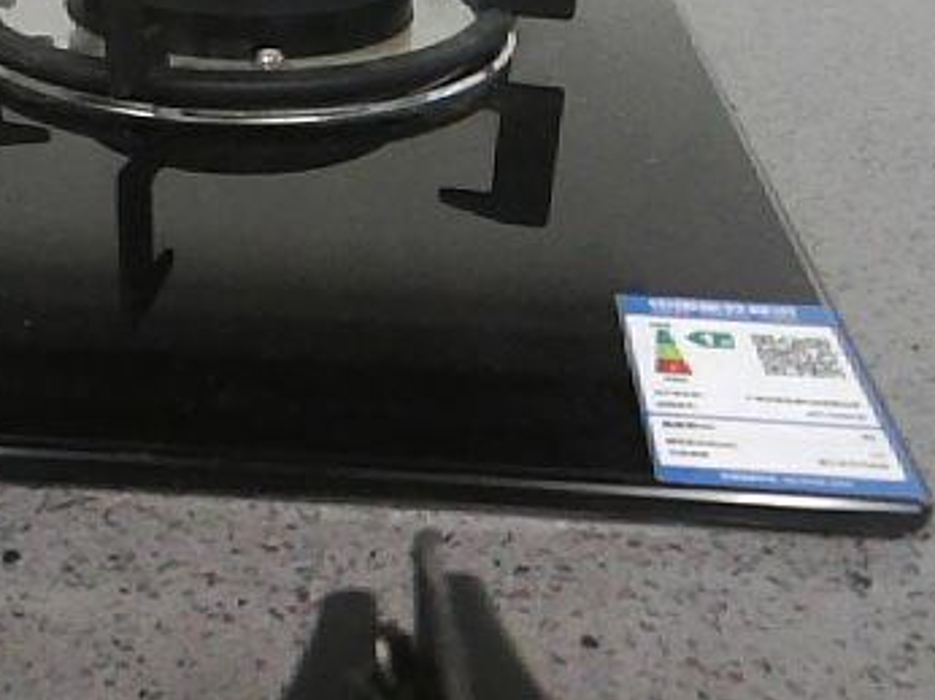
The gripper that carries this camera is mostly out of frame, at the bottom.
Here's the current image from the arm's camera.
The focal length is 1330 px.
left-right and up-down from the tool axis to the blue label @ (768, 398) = right 0.07 m; down 0.03 m
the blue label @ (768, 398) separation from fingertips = 0.16 m
